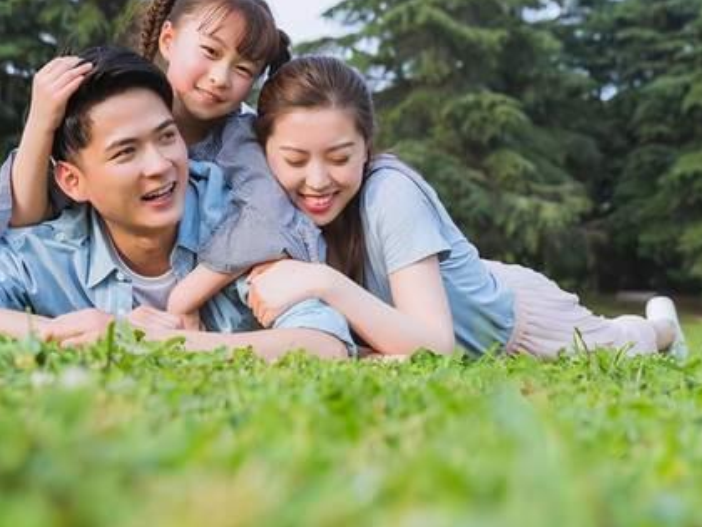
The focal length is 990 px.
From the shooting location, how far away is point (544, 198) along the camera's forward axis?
70.5 feet

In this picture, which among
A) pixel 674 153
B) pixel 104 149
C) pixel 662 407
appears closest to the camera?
pixel 662 407

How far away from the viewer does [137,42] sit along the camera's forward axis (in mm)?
4358

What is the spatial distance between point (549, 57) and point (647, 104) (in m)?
3.09

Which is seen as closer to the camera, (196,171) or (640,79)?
(196,171)

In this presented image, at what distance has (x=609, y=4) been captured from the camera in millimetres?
27609

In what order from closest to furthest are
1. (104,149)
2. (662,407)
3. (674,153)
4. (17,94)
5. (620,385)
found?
(662,407) → (620,385) → (104,149) → (17,94) → (674,153)

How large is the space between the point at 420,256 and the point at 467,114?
18196mm

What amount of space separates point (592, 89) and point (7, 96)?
1400cm

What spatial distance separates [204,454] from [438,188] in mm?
19418

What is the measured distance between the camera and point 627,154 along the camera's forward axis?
25.7 meters

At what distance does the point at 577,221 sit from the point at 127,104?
1908 centimetres

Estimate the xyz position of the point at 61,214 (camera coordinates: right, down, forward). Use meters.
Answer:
(-1.03, -0.17, 3.53)

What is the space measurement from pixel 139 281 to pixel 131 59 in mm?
747

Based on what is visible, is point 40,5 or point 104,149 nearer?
point 104,149

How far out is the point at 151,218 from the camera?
321cm

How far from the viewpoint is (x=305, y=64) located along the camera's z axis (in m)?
3.67

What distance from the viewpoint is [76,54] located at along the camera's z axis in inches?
138

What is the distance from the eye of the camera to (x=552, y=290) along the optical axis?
4.45m

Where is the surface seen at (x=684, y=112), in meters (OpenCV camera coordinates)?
(8.20, -3.70, 24.04)

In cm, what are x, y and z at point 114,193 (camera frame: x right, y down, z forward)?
(-76, -23, 318)

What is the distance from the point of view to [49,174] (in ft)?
11.3

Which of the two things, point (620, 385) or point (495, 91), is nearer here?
point (620, 385)
